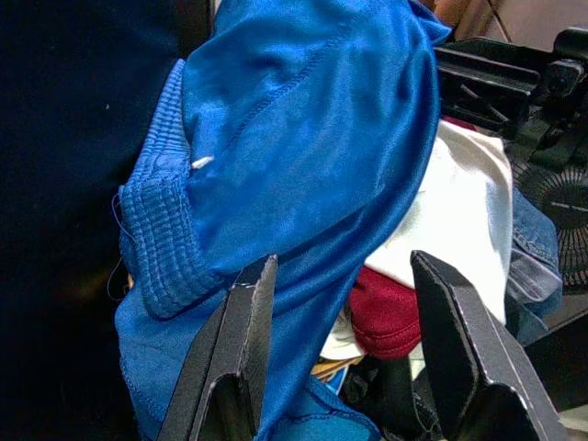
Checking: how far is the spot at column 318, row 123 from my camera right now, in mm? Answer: around 176 mm
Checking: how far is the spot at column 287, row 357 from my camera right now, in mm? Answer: around 182 mm
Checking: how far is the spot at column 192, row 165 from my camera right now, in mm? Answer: around 196 mm
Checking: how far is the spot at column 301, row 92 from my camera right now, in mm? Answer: around 184 mm
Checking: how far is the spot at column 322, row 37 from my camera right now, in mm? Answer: around 187 mm
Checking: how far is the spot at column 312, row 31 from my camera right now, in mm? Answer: around 190 mm
